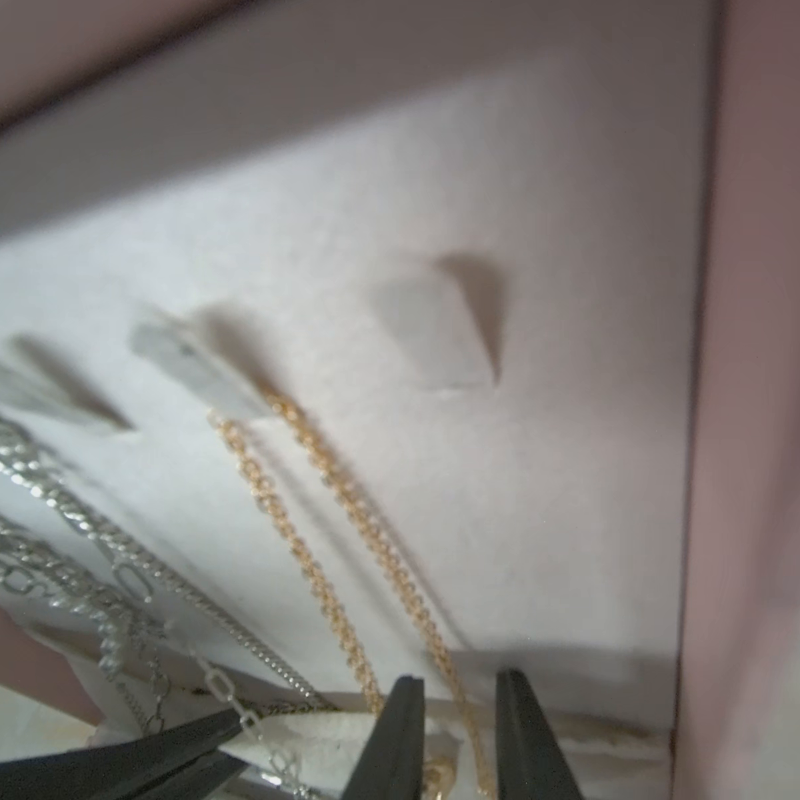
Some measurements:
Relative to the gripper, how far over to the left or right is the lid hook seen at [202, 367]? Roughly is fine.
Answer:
For the lid hook seen at [202, 367]: 3 cm to the left.
